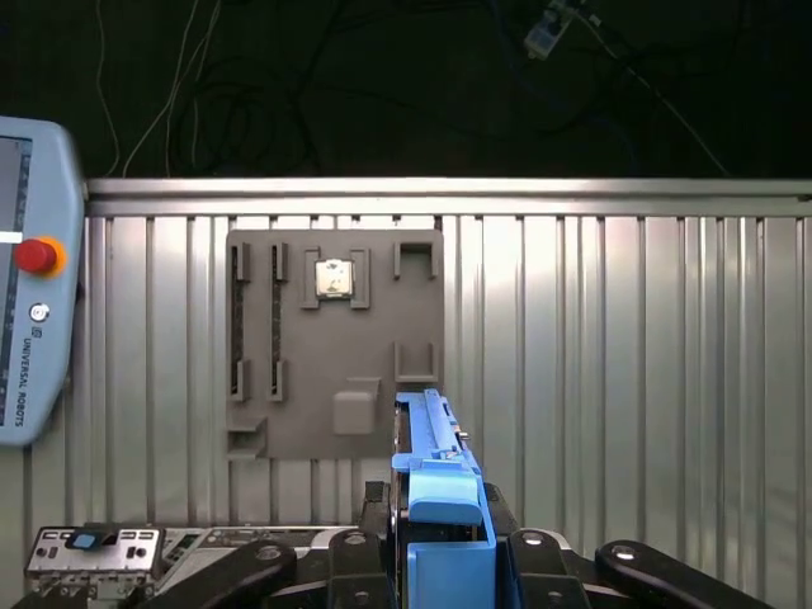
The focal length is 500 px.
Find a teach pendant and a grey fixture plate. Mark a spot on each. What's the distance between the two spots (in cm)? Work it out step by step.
Teach pendant: pixel (26, 281), depth ≈ 44.7 cm
Grey fixture plate: pixel (336, 335), depth ≈ 47.7 cm
Gap in the image plane ≈ 28.1 cm
Depth gap = 47.7 - 44.7 = 3.0 cm
Total distance = √(gap in the image plane² + depth gap²) = √(28.1² + 3.0²) = 28.3 cm
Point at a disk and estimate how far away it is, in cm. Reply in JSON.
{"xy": [434, 476], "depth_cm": 12.8}
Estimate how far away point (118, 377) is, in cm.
48.5
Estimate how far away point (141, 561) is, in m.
0.349
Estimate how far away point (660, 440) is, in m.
0.492
